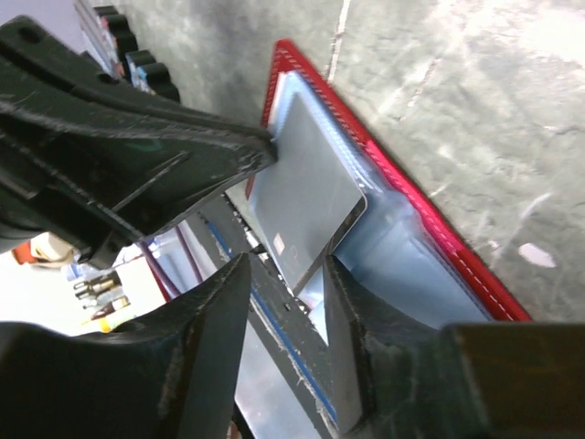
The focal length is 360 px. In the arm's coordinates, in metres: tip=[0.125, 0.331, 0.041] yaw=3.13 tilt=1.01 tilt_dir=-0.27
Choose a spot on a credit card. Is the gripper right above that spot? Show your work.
Credit card: at (306, 187)
Going straight down, the gripper lands at: (315, 249)
Gap right in the image ≈ -0.010 m
Gap up in the image ≈ 0.026 m
Image right, in the arm's axes = (cos(yaw), sin(yaw)) = (cos(3.13), sin(3.13)) = (-1.000, 0.012)
Image up, in the arm's axes = (-sin(yaw), cos(yaw)) = (-0.012, -1.000)
Move = gap right × image right + gap up × image up = -0.010 × (-1.000, 0.012) + 0.026 × (-0.012, -1.000) = (0.010, -0.026) m
Target = tip + move = (0.125, 0.331) + (0.010, -0.026) = (0.135, 0.305) m
Distance to move = √(0.010² + (-0.026)²) = 0.028 m
Lined up (within 0.02 m)? 0.028 ≥ 0.02, so no
